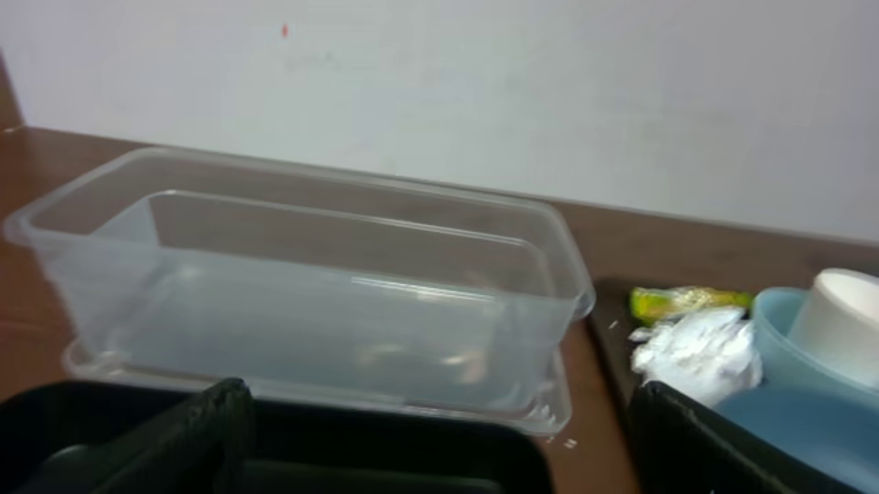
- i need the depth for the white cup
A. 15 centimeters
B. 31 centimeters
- B
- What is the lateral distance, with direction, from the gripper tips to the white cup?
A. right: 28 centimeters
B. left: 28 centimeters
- A
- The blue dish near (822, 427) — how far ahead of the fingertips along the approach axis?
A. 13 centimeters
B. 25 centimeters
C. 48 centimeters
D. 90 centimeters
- A
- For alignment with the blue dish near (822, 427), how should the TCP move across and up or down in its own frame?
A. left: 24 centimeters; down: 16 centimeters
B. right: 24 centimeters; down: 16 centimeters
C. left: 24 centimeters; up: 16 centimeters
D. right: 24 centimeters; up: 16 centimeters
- B
